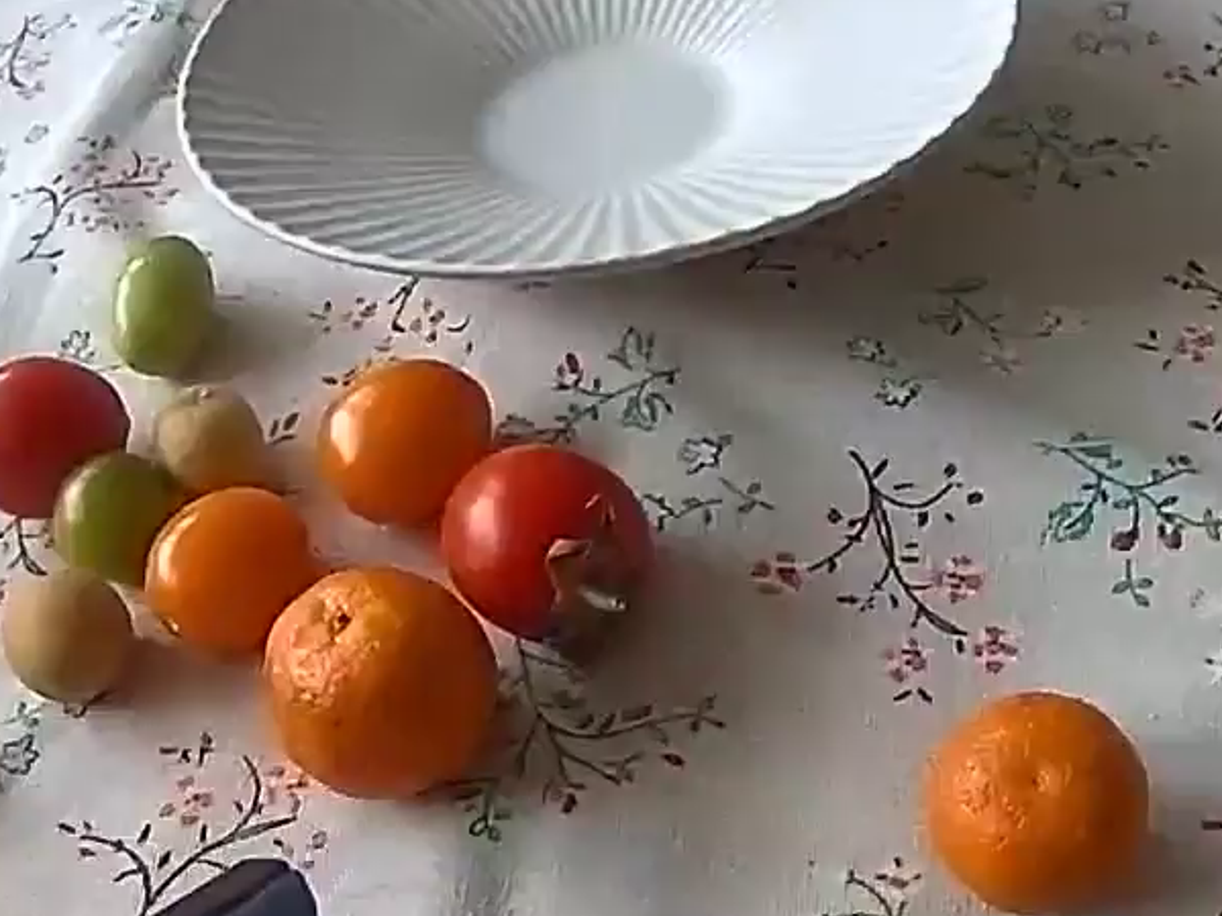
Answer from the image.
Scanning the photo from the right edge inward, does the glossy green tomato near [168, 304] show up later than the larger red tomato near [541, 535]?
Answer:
Yes.
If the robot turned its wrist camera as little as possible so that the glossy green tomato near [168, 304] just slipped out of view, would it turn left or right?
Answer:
Right.
